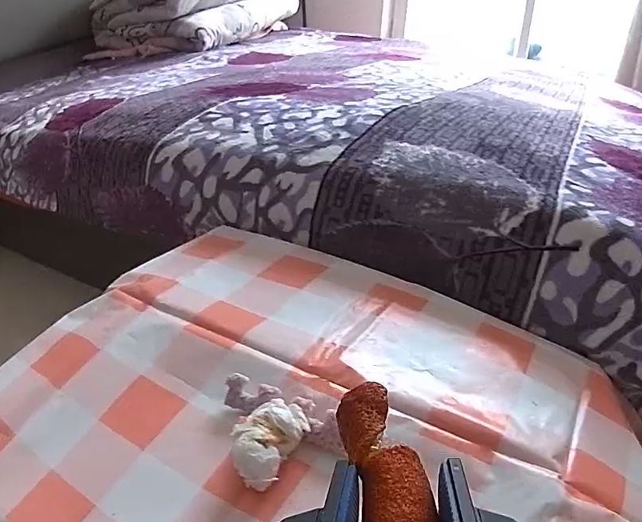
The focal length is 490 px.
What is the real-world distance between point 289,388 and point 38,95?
1.245 meters

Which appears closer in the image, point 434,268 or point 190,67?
point 434,268

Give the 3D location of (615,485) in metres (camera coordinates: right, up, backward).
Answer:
(0.220, -0.163, -0.293)

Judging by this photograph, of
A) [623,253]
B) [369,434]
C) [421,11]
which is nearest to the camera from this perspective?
[369,434]

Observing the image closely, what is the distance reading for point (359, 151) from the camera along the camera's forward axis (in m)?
0.588

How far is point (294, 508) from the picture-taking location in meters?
0.289

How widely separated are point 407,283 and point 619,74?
203.9cm

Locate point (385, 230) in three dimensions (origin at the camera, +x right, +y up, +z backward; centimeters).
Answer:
(6.9, 3.3, -53.5)

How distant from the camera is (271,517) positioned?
0.931ft

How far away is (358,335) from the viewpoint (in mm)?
424

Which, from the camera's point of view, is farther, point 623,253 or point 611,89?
point 611,89

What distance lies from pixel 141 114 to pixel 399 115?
43.8 cm

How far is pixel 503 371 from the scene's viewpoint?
0.390 metres

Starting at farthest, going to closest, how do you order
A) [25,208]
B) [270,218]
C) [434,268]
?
[25,208]
[270,218]
[434,268]

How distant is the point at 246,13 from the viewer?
1656 mm

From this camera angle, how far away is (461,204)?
0.503m

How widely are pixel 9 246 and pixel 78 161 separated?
553 millimetres

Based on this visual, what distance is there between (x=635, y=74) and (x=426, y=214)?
1990 mm

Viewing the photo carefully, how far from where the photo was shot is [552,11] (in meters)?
2.057

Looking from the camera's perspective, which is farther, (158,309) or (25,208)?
(25,208)

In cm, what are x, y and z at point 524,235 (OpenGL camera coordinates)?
(20.5, 3.1, -47.3)

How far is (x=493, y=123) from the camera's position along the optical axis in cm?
70.2

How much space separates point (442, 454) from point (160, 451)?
8.05 inches
